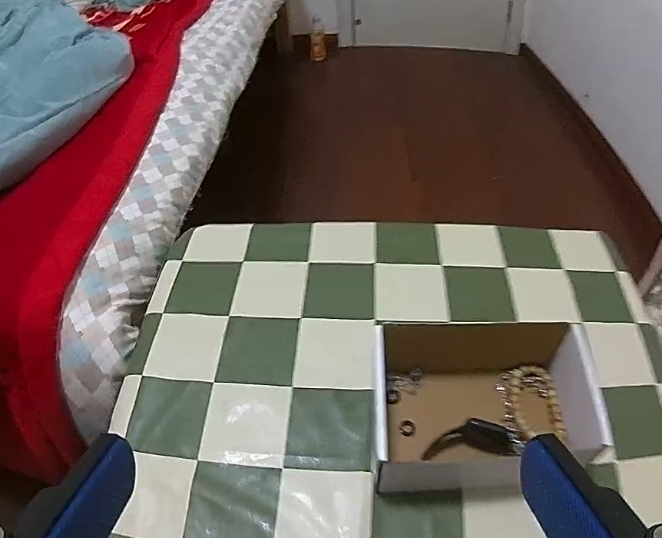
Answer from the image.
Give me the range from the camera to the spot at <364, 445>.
It's 37.9 cm away.

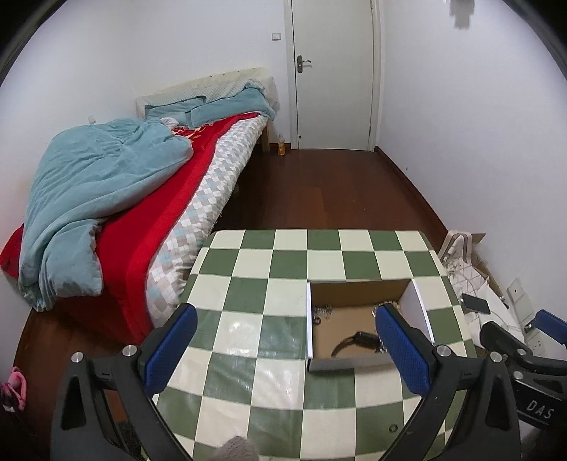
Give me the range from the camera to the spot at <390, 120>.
It's 165.1 cm away.

